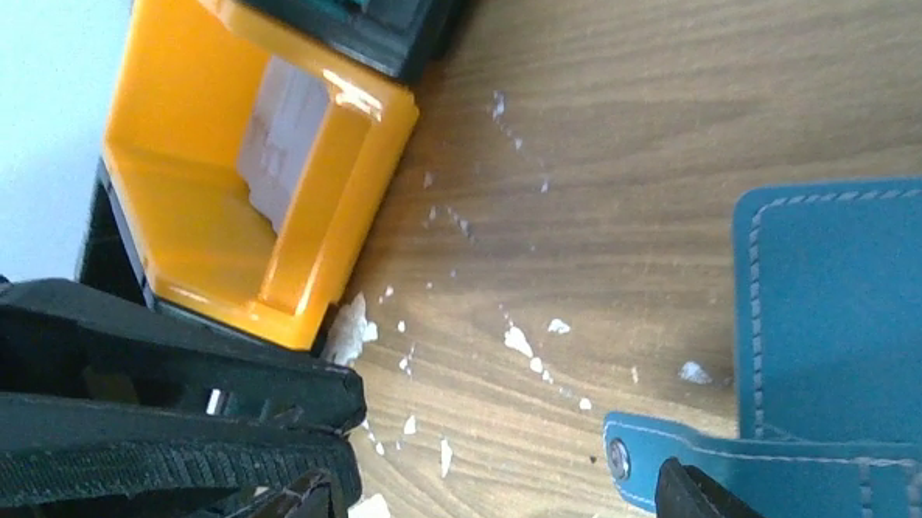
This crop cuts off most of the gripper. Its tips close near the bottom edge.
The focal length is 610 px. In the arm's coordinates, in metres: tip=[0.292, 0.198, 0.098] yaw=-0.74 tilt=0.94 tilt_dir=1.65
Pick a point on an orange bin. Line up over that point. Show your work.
Orange bin: at (215, 259)
Where the gripper would land: (741, 447)
Error right in the picture ≈ -0.214 m
Error up in the picture ≈ 0.071 m
Picture right, in the arm's axes = (cos(yaw), sin(yaw)) = (cos(-0.74), sin(-0.74)) = (0.738, -0.674)
Picture up, in the arm's axes = (-sin(yaw), cos(yaw)) = (0.674, 0.738)
Move = error right × picture right + error up × picture up = -0.214 × (0.738, -0.674) + 0.071 × (0.674, 0.738) = (-0.110, 0.197) m
Goal = tip + move = (0.292, 0.198) + (-0.110, 0.197) = (0.182, 0.395) m
Distance to move = √((-0.110)² + 0.197²) = 0.226 m
Lined up to begin with (within 0.02 m)? 0.226 ≥ 0.02, so no
